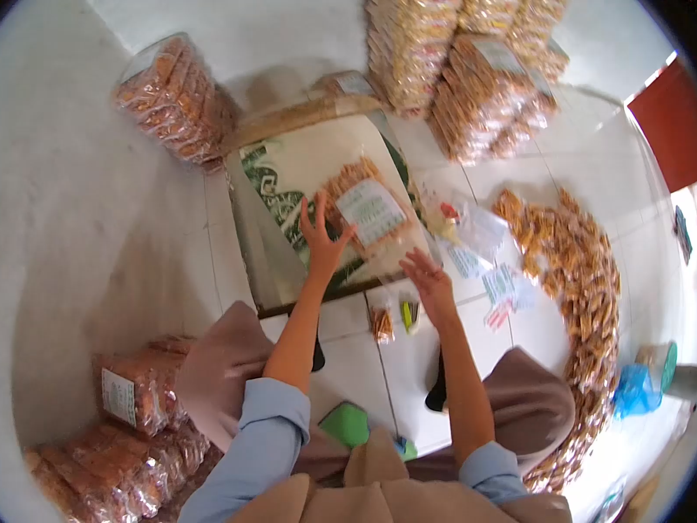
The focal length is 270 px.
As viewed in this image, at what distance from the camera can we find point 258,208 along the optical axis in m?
0.535

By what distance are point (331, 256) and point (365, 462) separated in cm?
35.8

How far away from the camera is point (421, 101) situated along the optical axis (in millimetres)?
679

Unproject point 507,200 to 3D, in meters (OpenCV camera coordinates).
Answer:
(0.491, -0.189, 0.702)

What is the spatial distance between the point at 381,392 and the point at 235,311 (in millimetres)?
441

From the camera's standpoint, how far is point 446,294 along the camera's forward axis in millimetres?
427

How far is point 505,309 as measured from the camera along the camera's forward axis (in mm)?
679

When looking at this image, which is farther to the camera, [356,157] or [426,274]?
[356,157]

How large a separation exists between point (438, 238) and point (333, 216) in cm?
34.4

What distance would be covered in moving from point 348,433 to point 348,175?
0.532 metres

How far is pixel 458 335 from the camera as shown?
1.257 ft

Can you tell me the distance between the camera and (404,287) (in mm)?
680

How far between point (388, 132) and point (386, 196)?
7.81 inches

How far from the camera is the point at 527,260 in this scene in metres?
0.687

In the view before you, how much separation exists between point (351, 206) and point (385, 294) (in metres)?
0.286

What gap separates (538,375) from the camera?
1.248ft

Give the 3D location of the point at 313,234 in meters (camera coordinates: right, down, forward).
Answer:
(-0.060, -0.047, 0.466)

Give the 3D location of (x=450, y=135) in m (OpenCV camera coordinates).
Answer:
(0.291, -0.352, 0.651)

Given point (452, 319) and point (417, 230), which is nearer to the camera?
point (452, 319)

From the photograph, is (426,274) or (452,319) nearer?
(452,319)

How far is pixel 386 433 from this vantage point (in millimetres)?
434
